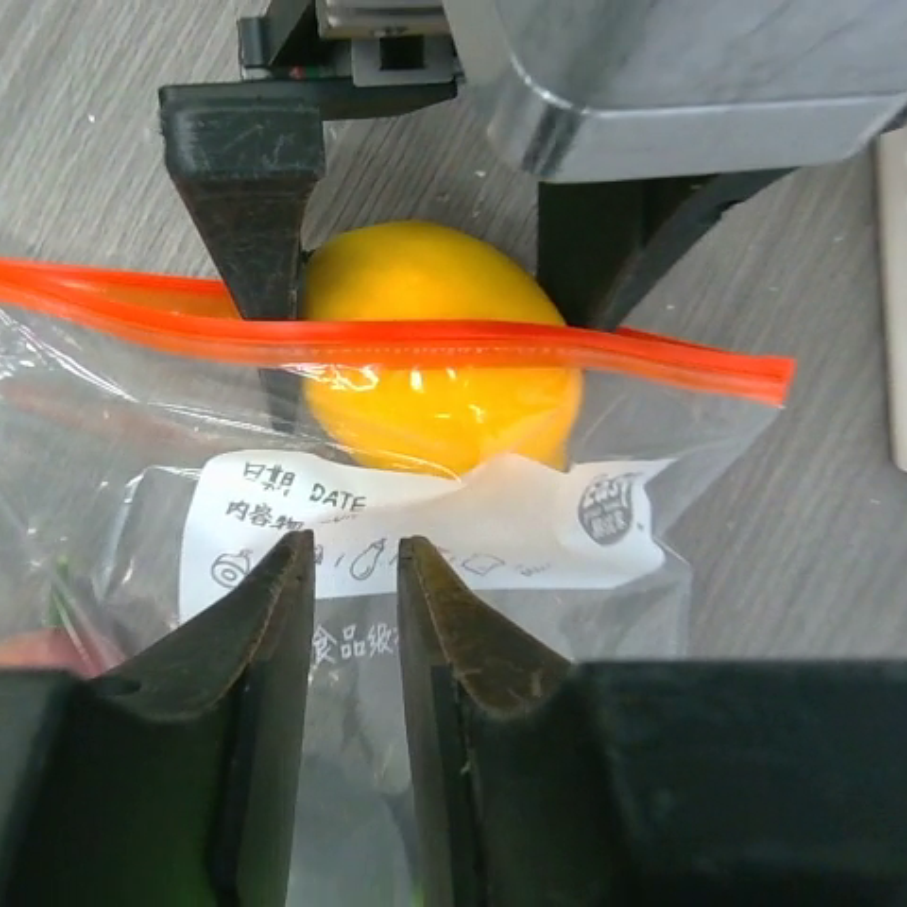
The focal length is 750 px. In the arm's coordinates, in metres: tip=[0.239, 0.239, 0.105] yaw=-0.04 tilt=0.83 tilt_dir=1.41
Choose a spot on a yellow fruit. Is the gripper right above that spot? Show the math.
Yellow fruit: pixel (414, 420)
Spot straight below the gripper: (339, 531)
Gap right in the picture ≈ 0.018 m
Gap up in the picture ≈ 0.026 m
Picture right, in the arm's axes = (cos(yaw), sin(yaw)) = (cos(-0.04), sin(-0.04)) = (0.999, -0.040)
Picture up, in the arm's axes = (-sin(yaw), cos(yaw)) = (0.040, 0.999)
Move = gap right × picture right + gap up × picture up = 0.018 × (0.999, -0.040) + 0.026 × (0.040, 0.999) = (0.019, 0.025) m
New position = tip + move = (0.239, 0.239) + (0.019, 0.025) = (0.258, 0.264) m
Length of the move = √(0.019² + 0.025²) = 0.031 m
Lined up (within 0.02 m)? 0.031 ≥ 0.02, so no
